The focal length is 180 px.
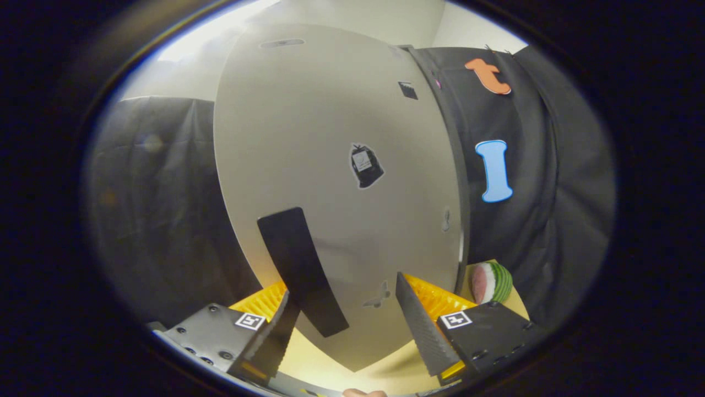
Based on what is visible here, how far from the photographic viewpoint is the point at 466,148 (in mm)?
687

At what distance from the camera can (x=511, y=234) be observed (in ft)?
2.217

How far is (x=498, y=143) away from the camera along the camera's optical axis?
0.590 metres

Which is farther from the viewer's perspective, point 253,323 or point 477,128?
point 477,128

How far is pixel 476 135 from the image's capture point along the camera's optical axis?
0.638m

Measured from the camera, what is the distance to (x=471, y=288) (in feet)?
2.081

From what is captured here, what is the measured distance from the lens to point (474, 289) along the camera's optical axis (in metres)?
0.613

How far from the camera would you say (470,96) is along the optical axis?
22.65 inches

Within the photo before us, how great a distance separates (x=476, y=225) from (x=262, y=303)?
0.957 meters

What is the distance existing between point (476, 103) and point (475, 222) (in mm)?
678

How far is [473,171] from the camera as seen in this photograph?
70.4 centimetres

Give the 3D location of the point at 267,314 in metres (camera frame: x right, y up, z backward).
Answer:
(-0.056, -0.077, -0.082)

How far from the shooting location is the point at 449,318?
67 mm

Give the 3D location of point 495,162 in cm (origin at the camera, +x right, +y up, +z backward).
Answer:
(63.6, 22.6, -63.1)

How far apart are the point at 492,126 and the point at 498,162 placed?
0.647ft

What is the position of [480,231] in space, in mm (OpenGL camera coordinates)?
(636, -151, -770)

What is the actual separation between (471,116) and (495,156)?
24.2 cm

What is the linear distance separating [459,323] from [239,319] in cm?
11.6

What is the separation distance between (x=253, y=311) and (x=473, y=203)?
3.036ft

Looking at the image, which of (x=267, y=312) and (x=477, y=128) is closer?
(x=267, y=312)
